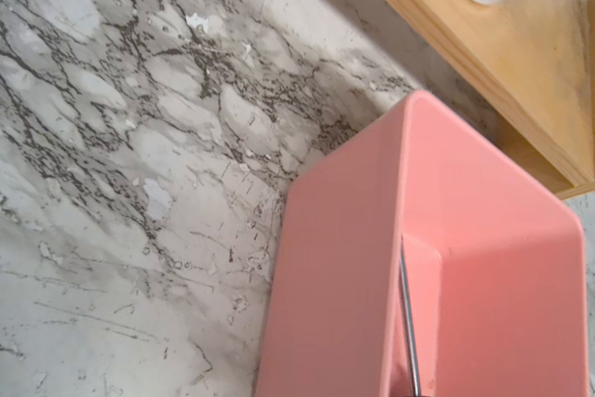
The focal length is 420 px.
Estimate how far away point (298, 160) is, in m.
0.238
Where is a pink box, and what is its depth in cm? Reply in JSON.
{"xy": [420, 182], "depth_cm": 22.2}
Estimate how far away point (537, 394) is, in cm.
22.5
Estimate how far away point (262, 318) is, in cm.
21.2
